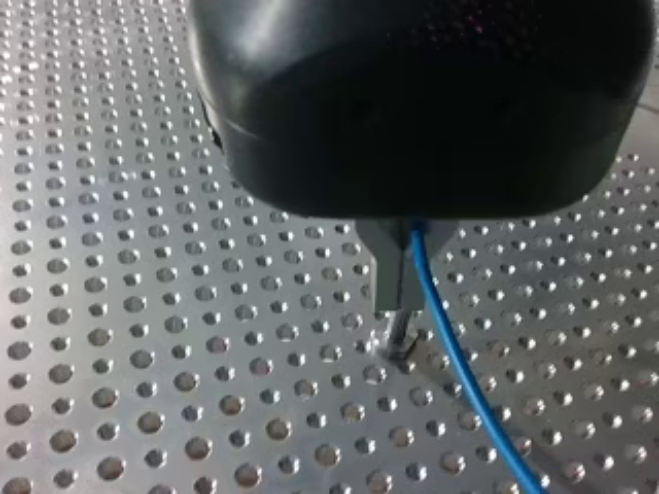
Question: is pixel [219, 468] nearer to camera compared to the thin upright post near [402, 344]
Answer: Yes.

Question: is pixel [225, 297] nearer to camera compared to pixel [555, 470]
Answer: No.

Question: is pixel [182, 280] nearer to camera compared to pixel [651, 245]
Answer: Yes.

Question: is pixel [7, 303] nearer to camera compared to pixel [3, 66]
Answer: Yes.

Question: How far is the thin upright post near [402, 344] to pixel [3, 66]? Tell me briefly.
Answer: Just about 29.4 cm.

Question: If you measured straight from pixel [219, 468] to pixel [7, 303] with a ruler, what would you get? Answer in a sentence.
Answer: It comes to 11.3 cm.

